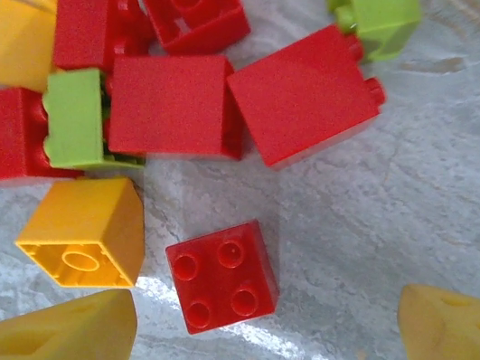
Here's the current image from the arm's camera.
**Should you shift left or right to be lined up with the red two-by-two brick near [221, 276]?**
Left.

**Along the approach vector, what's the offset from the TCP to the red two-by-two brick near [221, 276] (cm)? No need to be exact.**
2 cm.

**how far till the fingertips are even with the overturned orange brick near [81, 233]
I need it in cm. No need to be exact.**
3 cm.

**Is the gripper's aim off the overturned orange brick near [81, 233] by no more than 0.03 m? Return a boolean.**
False

